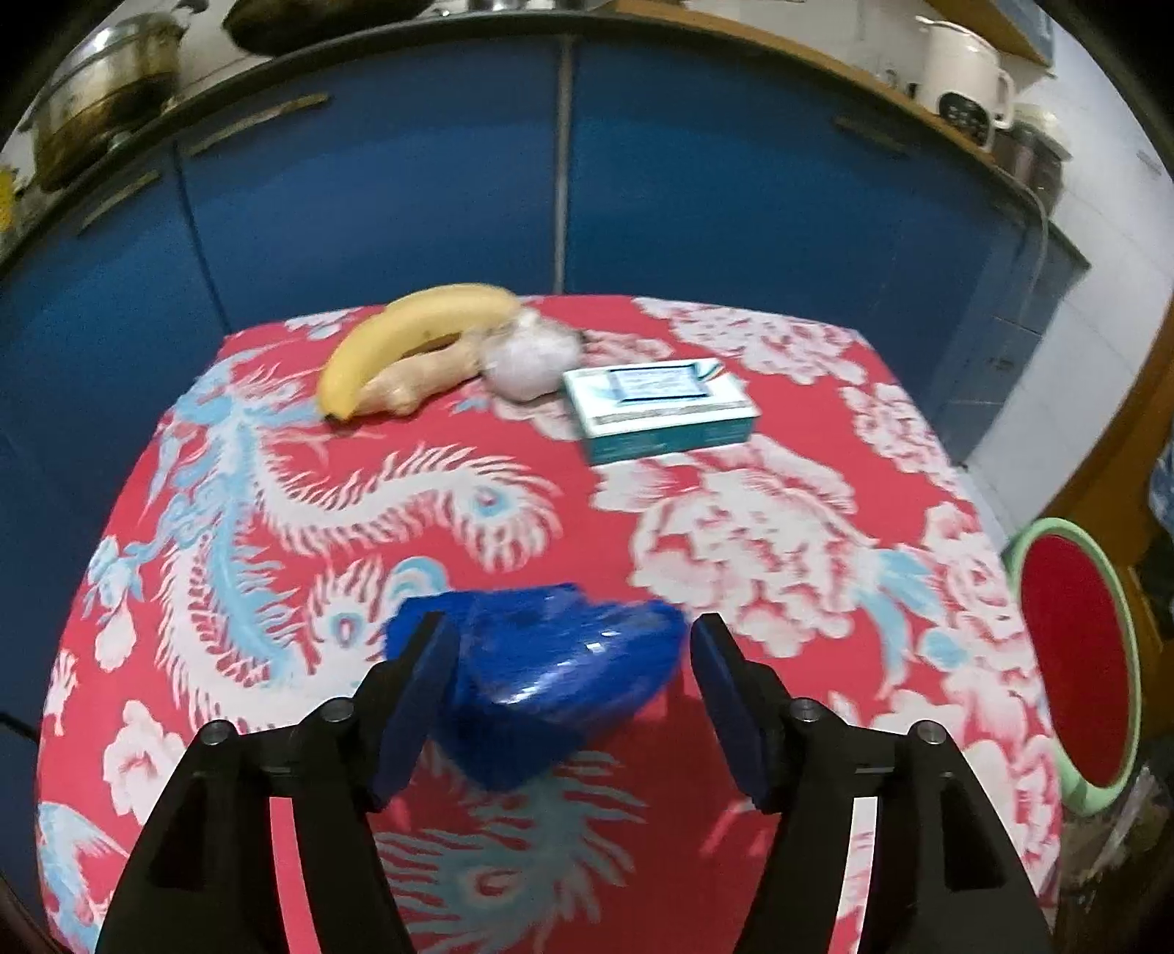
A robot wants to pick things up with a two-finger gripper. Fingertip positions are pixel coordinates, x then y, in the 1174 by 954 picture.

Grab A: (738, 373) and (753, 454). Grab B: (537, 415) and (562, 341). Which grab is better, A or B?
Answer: B

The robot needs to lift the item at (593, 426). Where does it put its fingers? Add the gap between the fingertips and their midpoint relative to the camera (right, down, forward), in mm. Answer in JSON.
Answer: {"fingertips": [[591, 354], [634, 461]], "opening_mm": 90, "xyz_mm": [18, -53, 234]}

